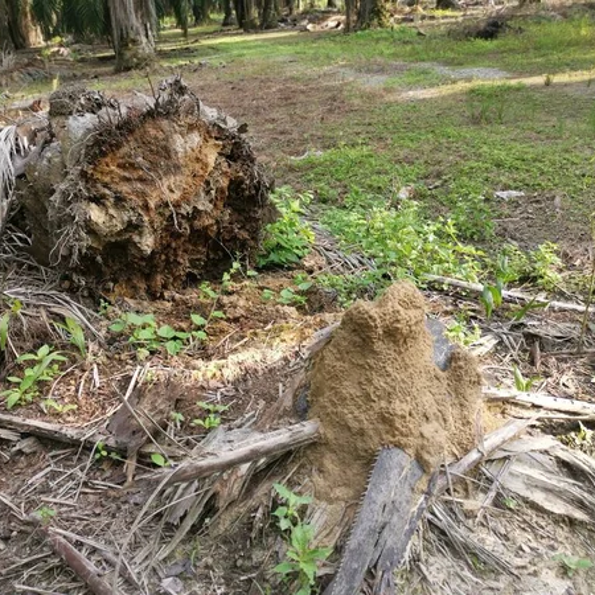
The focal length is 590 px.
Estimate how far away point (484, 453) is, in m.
2.15
